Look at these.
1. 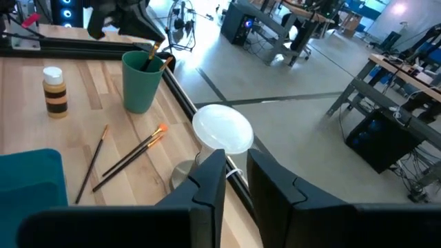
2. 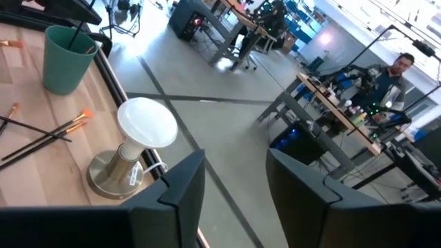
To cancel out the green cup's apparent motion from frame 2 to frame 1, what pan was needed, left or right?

right

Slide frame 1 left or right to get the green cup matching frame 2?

left

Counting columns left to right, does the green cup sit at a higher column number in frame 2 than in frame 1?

no

